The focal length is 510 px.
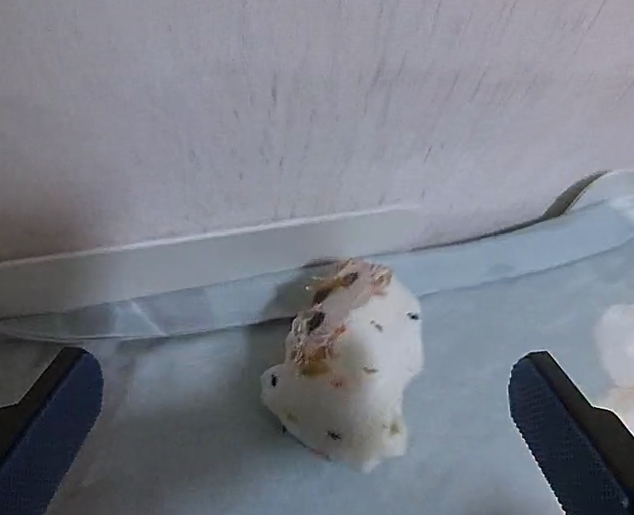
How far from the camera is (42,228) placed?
155 mm

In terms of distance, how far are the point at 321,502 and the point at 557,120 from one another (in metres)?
0.179

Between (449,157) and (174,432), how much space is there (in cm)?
14.8

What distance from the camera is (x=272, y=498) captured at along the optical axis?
0.169 meters

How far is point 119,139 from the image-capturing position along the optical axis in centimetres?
13.6

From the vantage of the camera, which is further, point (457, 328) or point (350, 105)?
point (457, 328)

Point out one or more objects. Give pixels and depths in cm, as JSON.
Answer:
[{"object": "rolled sock", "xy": [346, 363], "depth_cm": 16.1}]

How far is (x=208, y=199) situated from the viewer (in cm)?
17.0

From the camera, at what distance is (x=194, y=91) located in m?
0.131

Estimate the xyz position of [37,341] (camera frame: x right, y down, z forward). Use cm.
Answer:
(-11.3, 3.5, 18.2)

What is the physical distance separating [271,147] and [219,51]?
0.138 ft

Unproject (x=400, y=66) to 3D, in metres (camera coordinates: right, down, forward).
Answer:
(0.025, -0.058, 0.146)

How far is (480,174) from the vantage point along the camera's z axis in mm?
209

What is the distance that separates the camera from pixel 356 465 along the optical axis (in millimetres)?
170

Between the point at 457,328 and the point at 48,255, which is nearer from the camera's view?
the point at 48,255

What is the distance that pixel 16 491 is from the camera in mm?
69

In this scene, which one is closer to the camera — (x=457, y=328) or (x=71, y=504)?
(x=71, y=504)

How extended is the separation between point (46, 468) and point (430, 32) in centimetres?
14.7
